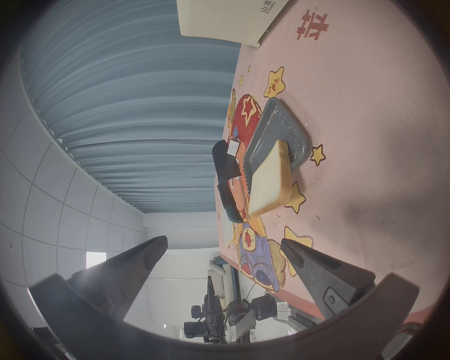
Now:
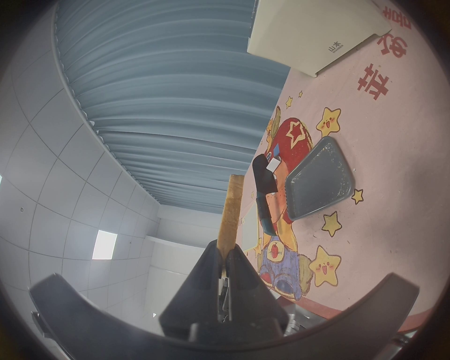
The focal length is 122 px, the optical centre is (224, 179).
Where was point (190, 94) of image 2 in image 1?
[151, 94]
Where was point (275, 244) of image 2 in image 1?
[247, 231]
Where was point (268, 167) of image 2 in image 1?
[229, 152]
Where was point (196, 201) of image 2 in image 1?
[179, 203]
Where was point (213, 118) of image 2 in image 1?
[179, 115]
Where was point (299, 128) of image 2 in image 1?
[250, 102]
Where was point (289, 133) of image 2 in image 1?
[243, 112]
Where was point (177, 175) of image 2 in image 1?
[154, 180]
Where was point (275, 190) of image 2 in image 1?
[239, 174]
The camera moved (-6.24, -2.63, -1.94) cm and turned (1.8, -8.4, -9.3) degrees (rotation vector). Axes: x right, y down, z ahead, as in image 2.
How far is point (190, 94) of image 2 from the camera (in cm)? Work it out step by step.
Same point in image 1: (151, 94)
Lens distortion: too large to triangulate
Depth by eye ≈ 83.7 cm
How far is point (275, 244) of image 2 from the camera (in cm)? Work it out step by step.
Same point in image 1: (247, 231)
Lens distortion: too large to triangulate
Depth by eye ≈ 29.1 cm
